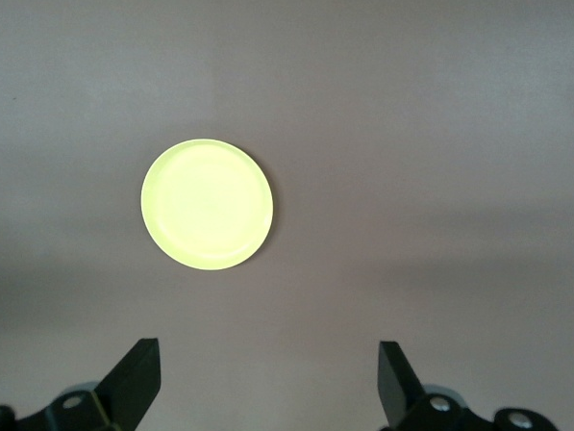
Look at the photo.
Question: Could you figure out which of pixel (x=486, y=92) and pixel (x=352, y=342) is farther away?
Answer: Pixel (x=352, y=342).

Question: Tell me the distance between the camera and the yellow plate at (x=207, y=218). No need to be exact.
Answer: 0.54 m.

Question: Report the depth value at pixel (x=8, y=164). No need to be exact.
Answer: 0.55 m.

Question: Work out how far pixel (x=463, y=215) is from the camera's viewpoint. No need to be exact.
Answer: 0.51 m.

Question: What's the camera depth reading for pixel (x=94, y=90)? No need to be exact.
Answer: 0.52 m.

